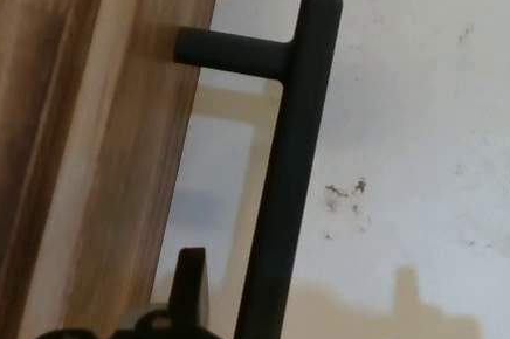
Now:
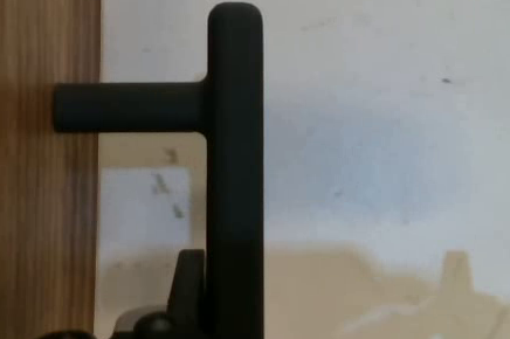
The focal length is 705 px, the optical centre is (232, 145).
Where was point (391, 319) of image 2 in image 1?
out of view
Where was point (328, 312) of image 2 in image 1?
out of view
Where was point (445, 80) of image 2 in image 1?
out of view
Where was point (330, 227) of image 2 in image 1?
out of view
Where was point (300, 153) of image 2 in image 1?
out of view
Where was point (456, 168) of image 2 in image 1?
out of view
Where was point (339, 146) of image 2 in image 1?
out of view
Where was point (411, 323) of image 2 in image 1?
out of view
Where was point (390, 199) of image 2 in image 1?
out of view
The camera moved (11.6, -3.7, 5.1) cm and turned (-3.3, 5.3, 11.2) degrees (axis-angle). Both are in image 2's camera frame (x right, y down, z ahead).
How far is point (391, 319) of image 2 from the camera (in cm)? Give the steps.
Same point in image 1: out of view, so can't triangulate
Estimated depth: about 24.4 cm
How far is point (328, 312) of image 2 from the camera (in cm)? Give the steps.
Same point in image 1: out of view, so can't triangulate
Estimated depth: about 24.6 cm
